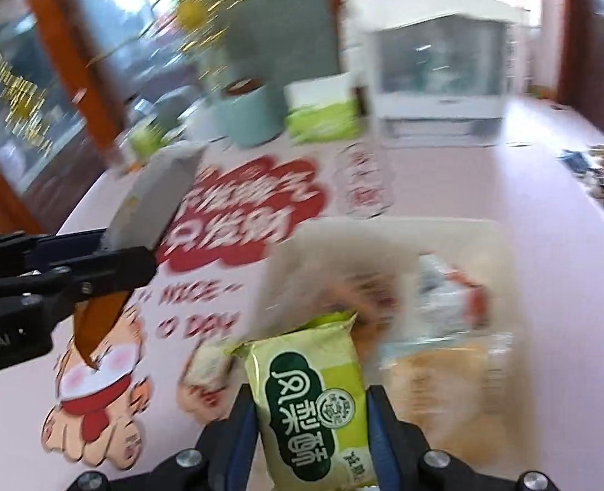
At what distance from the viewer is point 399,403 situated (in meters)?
0.24

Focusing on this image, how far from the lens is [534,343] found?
0.30m

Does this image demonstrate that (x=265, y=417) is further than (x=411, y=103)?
No

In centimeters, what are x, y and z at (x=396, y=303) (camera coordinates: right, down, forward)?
(10.7, 6.3, 36.9)

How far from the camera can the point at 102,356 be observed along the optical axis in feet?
1.35

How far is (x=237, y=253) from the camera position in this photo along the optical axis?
1.612 ft

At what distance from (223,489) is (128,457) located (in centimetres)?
35.4

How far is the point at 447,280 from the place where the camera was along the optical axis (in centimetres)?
31.3

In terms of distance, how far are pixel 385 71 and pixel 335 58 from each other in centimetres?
23.0

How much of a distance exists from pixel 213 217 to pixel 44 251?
429mm

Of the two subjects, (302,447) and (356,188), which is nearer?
(302,447)

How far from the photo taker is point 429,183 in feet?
1.70

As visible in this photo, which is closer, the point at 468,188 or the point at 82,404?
the point at 82,404

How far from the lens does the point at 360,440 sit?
0.10 meters

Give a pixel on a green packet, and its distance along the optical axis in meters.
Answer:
(311,401), 0.106 meters

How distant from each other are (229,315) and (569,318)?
427 mm

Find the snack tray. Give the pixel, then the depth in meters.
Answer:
(499, 240), 0.307 meters

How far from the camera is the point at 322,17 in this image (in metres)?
0.61

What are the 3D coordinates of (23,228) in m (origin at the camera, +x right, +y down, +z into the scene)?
(-1.166, -0.135, 1.077)
